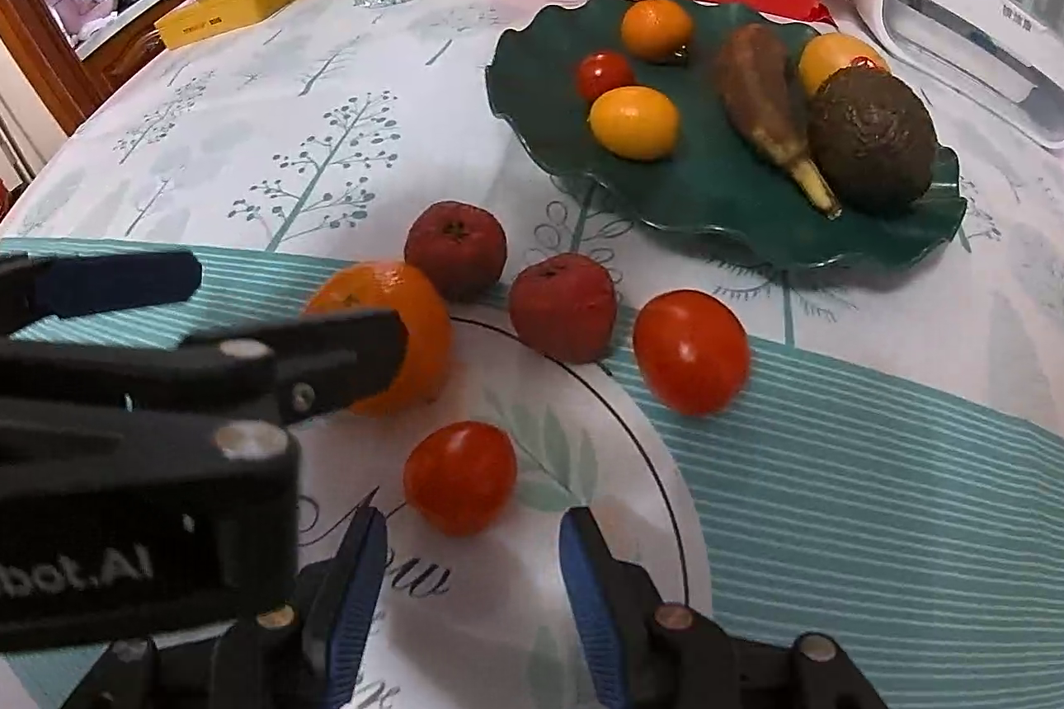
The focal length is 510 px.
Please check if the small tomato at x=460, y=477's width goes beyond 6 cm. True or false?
False.

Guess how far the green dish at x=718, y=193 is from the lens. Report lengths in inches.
6.8 in.

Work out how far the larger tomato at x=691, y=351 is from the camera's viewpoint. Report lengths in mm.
122 mm.

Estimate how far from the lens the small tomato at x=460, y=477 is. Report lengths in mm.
120 mm.

